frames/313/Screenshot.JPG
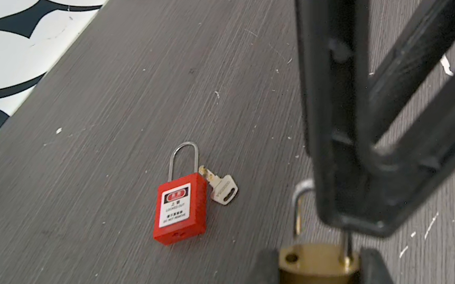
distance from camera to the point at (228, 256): 12.5 in
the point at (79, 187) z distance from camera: 17.3 in
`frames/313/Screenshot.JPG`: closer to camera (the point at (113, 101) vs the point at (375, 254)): The point at (375, 254)
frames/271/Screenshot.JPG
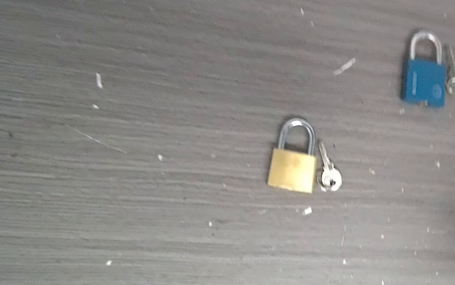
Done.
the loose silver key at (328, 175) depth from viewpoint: 10.9 in
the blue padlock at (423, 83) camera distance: 10.7 in
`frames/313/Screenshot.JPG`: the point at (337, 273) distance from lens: 3.6 in
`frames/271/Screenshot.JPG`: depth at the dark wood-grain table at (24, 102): 11.6 in
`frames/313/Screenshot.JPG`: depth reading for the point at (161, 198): 13.8 in
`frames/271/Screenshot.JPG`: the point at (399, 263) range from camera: 10.5 in
